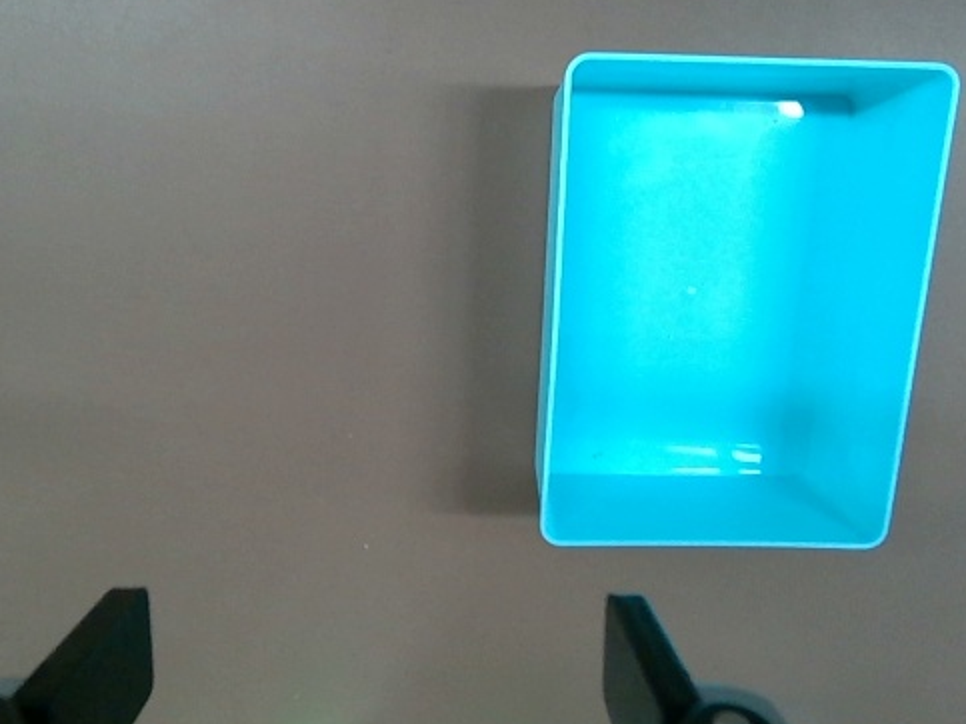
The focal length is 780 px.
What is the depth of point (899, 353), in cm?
50.1
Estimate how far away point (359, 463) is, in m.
0.624
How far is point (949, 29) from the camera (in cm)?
55.6
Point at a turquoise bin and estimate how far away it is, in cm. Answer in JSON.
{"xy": [745, 205], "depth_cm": 58.1}
